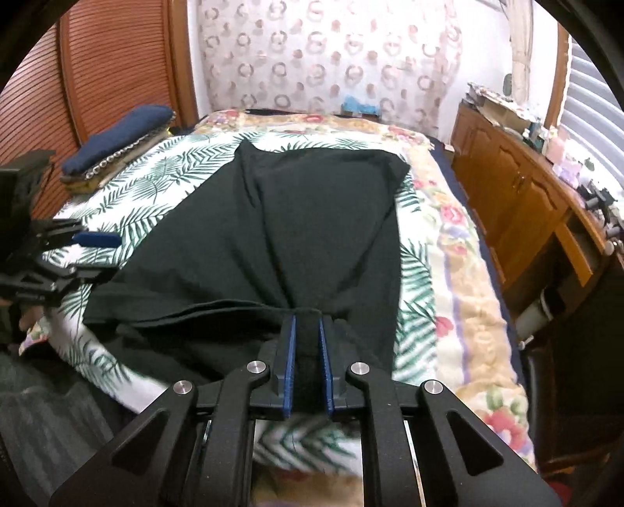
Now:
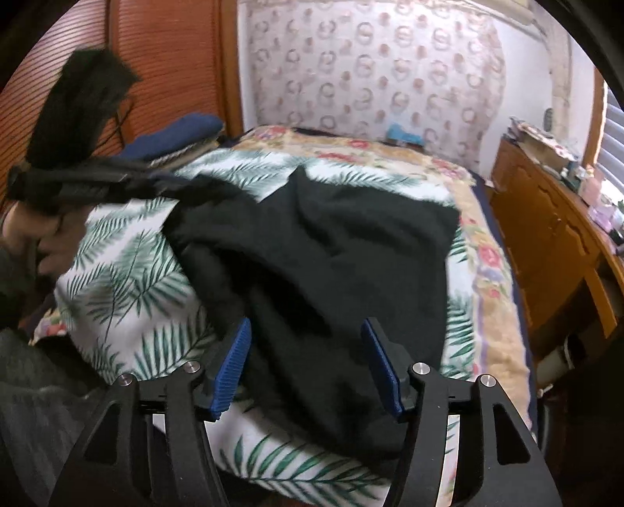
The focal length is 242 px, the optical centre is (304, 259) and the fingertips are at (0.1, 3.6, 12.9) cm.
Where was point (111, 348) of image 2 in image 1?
[82, 339]
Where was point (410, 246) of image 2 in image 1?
[357, 201]
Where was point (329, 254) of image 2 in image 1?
[275, 220]
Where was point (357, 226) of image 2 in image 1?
[303, 188]
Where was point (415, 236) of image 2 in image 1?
[363, 191]
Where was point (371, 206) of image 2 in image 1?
[317, 165]
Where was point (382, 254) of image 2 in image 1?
[329, 212]
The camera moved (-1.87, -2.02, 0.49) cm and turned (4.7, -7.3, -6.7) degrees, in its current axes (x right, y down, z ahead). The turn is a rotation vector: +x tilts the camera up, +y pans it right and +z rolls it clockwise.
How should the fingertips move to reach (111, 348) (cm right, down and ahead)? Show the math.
In image 1: (82, 339)
Lens distortion: too large to triangulate
Depth ≈ 16.9 cm
Right of the camera ≈ -19.2 cm
Down from the camera ≈ 8.8 cm
From the fingertips = (right, down, depth) − fingertips = (-19.2, 8.8, 16.9) − (0.1, 3.6, 12.9) = (-19.3, 5.2, 4.0) cm
Between the fingers? no
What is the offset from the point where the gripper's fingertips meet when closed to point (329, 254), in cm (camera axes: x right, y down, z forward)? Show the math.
In image 1: (275, 220)
Lens distortion: small
Corrected for the turn = (275, 220) rotated by (-4.7, 7.3, 6.7) degrees = (310, 239)
Parallax in x = 310 − 329 = -19 px
Pixels from centre = 310 − 304 = 6 px
Depth = (focal length × move right − pixels from centre × move ahead) ÷ parallax = (242 × (-1.87) − 6 × 0.49) ÷ (-19) = (-452.54 − 2.94) ÷ (-19) = -455.48 ÷ (-19) = 24.0 cm
Right of the camera = (x − centre x) × depth ÷ focal length = (329 − 304) × 24.0 ÷ 242 = 2.5 cm
Down from the camera = (y − centre y) × depth ÷ focal length = (254 − 259) × 24.0 ÷ 242 = -0.5 cm
From the fingertips = (right, down, depth) − fingertips = (2.5, -0.5, 24.0) − (0.1, 3.6, 12.9) = (2.4, -4.1, 11.1) cm
Between the fingers? no
